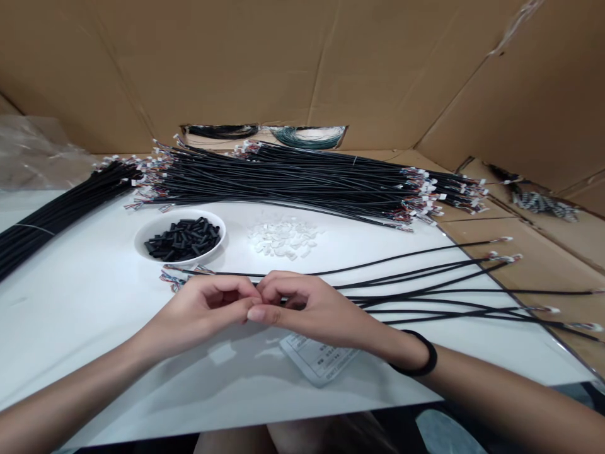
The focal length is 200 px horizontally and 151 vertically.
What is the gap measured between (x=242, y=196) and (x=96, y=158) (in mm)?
375

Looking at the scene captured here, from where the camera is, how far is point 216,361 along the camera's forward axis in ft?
0.633

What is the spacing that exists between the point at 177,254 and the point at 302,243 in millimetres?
183

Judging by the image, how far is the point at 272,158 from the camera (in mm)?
472

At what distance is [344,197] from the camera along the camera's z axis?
1.284 ft

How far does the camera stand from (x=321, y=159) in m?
0.474

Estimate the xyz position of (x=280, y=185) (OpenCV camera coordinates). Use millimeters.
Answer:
(-45, -106, 383)

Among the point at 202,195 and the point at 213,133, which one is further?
the point at 213,133

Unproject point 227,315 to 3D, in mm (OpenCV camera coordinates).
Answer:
(-59, 92, 150)

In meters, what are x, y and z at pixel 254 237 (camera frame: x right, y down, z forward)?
(-0.078, 0.022, 0.315)

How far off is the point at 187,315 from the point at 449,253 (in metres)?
0.388

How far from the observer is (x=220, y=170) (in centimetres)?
36.2

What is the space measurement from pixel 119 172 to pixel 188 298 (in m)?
0.373

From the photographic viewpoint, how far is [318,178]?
1.272 ft

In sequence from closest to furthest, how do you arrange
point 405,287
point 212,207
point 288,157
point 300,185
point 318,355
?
point 318,355 → point 405,287 → point 212,207 → point 300,185 → point 288,157

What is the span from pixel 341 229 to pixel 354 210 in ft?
0.216

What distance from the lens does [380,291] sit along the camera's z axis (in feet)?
0.921

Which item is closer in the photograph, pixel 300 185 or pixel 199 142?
pixel 300 185

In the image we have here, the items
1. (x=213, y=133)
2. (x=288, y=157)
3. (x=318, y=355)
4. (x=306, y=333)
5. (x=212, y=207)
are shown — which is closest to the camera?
(x=306, y=333)

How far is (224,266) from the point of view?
27.1 centimetres

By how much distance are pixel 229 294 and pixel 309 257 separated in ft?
0.456

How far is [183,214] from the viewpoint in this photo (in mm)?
283

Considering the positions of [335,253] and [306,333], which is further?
[335,253]
